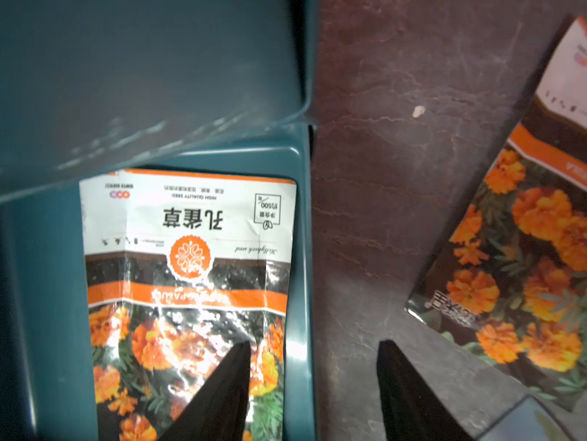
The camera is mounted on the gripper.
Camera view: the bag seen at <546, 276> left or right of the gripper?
Right.
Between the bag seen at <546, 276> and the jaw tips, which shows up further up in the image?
The bag seen at <546, 276>.
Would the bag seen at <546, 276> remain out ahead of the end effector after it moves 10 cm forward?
No.
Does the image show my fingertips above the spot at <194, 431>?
Yes.
